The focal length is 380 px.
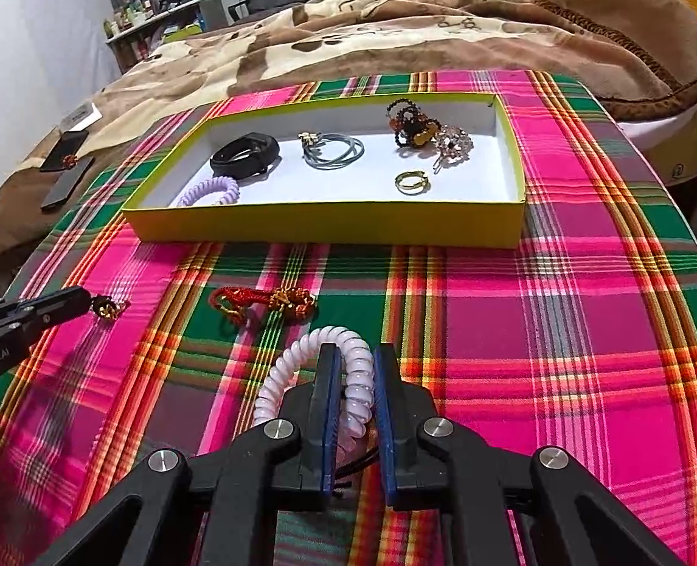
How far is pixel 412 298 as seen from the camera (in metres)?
0.190

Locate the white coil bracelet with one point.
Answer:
[356, 370]

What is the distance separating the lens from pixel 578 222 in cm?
19.9

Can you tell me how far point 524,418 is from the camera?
0.452 feet

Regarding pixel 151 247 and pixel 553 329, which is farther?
pixel 151 247

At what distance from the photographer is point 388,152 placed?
0.280 metres

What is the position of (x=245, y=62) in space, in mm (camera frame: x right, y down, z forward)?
(-250, -524, 761)

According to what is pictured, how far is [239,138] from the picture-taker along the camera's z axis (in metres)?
0.323

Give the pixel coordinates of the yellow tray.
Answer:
(331, 221)

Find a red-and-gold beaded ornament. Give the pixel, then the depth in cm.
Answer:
[267,298], 19.2 cm

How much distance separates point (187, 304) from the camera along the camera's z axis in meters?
0.217

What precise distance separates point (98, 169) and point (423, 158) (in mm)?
596

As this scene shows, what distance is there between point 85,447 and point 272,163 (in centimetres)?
26.0

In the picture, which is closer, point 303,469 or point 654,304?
point 303,469

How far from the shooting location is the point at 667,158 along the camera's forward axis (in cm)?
50.5

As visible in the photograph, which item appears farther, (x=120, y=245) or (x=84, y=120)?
(x=84, y=120)

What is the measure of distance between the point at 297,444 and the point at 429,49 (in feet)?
2.469

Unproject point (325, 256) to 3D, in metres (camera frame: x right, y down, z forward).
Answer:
(-0.014, -0.016, 0.222)

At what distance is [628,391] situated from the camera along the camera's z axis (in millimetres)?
130

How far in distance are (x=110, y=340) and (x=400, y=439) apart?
0.215 metres
